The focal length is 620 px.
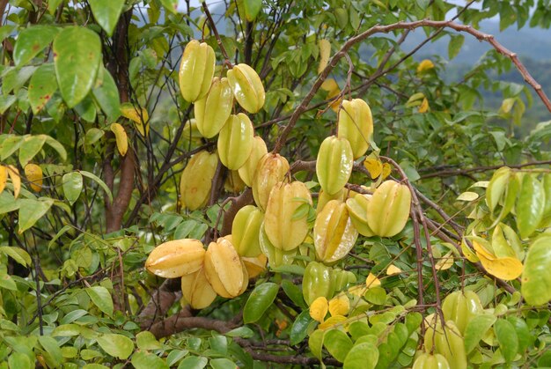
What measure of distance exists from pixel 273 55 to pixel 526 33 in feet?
260

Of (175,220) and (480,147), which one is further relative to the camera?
(480,147)

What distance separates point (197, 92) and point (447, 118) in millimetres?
1385

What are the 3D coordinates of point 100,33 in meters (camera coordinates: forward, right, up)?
(1.69, -0.48, 0.41)

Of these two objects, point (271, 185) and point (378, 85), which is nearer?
point (271, 185)

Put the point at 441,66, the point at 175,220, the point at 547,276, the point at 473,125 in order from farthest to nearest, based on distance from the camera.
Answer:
1. the point at 441,66
2. the point at 473,125
3. the point at 175,220
4. the point at 547,276

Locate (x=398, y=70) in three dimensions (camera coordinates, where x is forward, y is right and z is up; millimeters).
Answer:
(2633, 524, 489)

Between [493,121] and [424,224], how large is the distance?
28.0 ft

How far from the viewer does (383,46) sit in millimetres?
2158

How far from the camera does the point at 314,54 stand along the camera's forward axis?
73.2 inches

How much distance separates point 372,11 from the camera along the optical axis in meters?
2.10

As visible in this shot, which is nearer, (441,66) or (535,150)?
(535,150)

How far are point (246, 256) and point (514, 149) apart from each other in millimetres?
1290

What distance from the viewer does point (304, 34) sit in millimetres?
2201

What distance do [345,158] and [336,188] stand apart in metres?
0.06

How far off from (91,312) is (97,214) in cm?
200

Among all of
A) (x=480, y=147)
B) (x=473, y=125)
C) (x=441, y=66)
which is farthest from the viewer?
(x=441, y=66)

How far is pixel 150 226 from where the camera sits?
6.39 ft

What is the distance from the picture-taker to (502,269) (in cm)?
93

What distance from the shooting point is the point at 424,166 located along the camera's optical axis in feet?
8.29

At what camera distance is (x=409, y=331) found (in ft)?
3.09

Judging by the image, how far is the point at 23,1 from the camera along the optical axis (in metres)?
1.78

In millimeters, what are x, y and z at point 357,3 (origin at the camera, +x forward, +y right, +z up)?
(1972, 263, 580)
